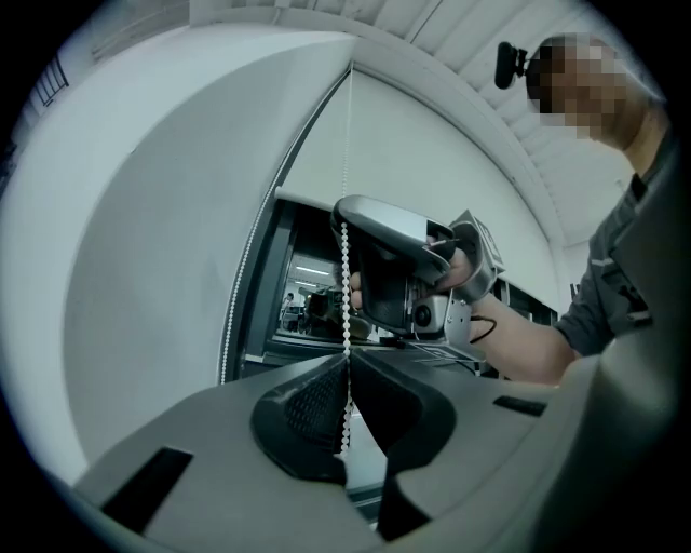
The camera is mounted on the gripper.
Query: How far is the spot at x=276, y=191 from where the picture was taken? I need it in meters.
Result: In this image, the depth of the spot at x=276, y=191 is roughly 0.275 metres.
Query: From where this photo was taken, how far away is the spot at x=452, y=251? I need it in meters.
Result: The camera is separated from the spot at x=452, y=251 by 0.136 metres.
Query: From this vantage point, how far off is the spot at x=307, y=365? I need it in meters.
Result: In camera coordinates, the spot at x=307, y=365 has a depth of 0.083 metres.
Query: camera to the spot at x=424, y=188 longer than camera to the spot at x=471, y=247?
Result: yes
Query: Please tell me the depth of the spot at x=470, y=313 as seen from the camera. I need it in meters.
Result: From the lens, the spot at x=470, y=313 is about 0.135 metres away.
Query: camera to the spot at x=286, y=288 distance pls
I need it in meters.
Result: The depth at the spot at x=286, y=288 is 0.257 metres.
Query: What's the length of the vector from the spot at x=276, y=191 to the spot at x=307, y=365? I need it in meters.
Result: A string stretched from the spot at x=276, y=191 to the spot at x=307, y=365 would measure 0.304 metres.
